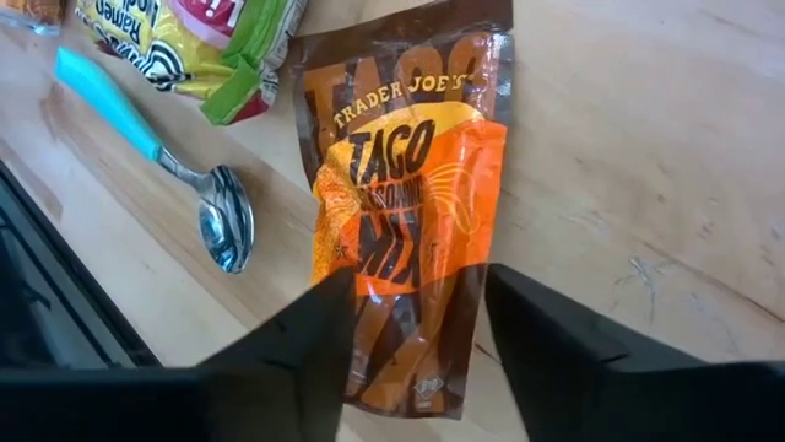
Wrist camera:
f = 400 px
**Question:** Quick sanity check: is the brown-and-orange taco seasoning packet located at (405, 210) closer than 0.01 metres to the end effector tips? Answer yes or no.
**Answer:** No.

